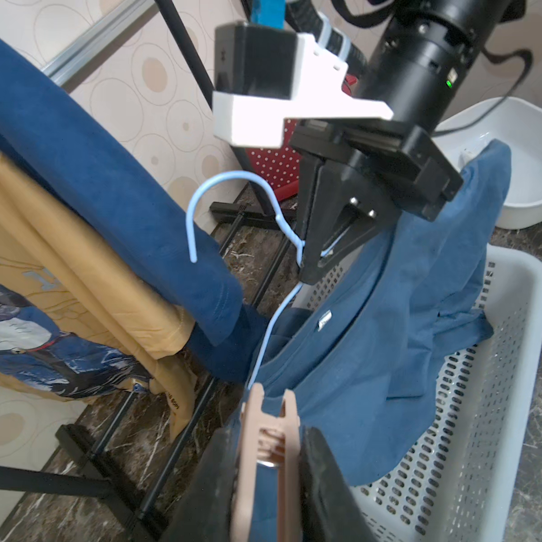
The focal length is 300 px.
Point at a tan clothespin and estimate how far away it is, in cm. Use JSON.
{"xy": [268, 445], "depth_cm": 8.9}
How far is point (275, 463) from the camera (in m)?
0.087
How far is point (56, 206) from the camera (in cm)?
20.7
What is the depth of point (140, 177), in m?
0.208
